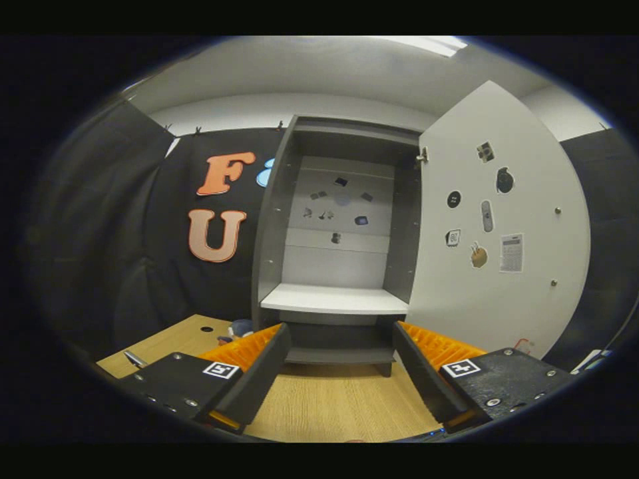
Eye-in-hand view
> Along the viewing direction, how far away is the point at (218, 252), in centimeters? Just the number.
92.7
> Length of the straight line joining the point at (277, 160) and the point at (488, 326), in centimeters? Just the number.
55.0
> Quick one: depth of the point at (464, 122), in centimeters? Just the number.
28.6
> How far away does the point at (329, 291) sit from the point where this was shot, in centimeters? Just the number.
69.1
> Looking at this photo, what's the depth of the point at (277, 160), in centimeters? Just the number.
46.1
